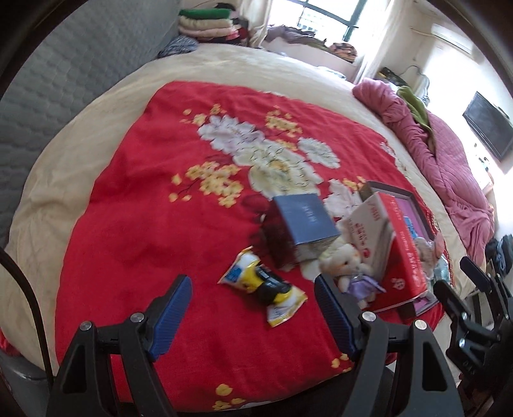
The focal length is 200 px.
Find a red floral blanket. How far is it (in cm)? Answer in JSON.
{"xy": [179, 200], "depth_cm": 27.1}
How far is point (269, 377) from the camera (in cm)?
18.1
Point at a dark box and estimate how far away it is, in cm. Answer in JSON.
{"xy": [298, 227], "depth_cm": 22.9}
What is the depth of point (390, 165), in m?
0.499
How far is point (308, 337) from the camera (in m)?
0.215
